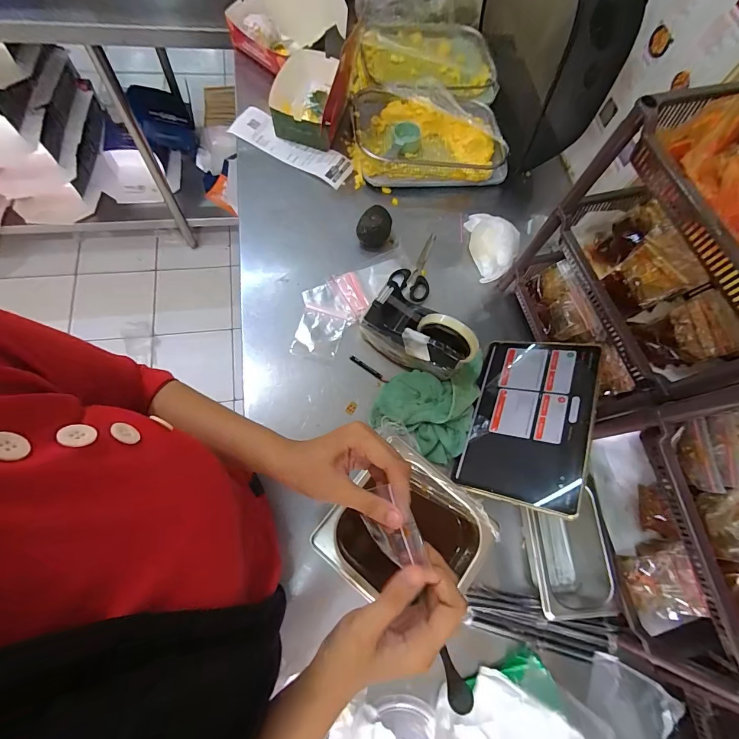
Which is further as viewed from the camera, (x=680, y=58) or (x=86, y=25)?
(x=86, y=25)

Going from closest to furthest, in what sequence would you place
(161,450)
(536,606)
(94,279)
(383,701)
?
(161,450) < (383,701) < (536,606) < (94,279)

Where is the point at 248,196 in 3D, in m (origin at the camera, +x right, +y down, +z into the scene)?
(-0.229, -0.327, 0.692)

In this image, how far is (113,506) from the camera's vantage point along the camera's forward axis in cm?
20.6

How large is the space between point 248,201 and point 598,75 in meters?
0.72

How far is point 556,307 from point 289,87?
27.01 inches

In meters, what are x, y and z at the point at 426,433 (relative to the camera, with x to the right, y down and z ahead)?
(0.086, 0.096, 0.551)

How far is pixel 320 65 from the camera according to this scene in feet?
2.39

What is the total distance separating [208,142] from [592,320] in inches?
64.21

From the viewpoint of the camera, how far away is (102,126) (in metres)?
1.37

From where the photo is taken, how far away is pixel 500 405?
56.2 cm

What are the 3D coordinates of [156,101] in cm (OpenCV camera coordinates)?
(-76.6, -96.2, 131.6)

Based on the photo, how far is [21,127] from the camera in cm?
115.1

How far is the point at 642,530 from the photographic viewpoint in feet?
1.81

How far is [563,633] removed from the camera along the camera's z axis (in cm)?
48.6

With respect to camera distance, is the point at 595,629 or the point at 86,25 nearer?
the point at 595,629

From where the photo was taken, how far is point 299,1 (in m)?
0.75

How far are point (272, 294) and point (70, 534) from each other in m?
0.48

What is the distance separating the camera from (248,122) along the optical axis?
73.1cm

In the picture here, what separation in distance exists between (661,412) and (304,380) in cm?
46.1

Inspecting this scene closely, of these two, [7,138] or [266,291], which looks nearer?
[266,291]

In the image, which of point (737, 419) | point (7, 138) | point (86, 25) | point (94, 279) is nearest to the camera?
point (737, 419)

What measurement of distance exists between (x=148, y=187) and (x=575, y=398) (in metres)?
1.75
